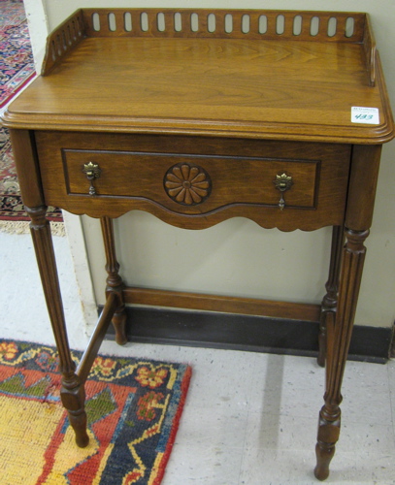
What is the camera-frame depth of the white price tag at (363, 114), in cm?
103.5
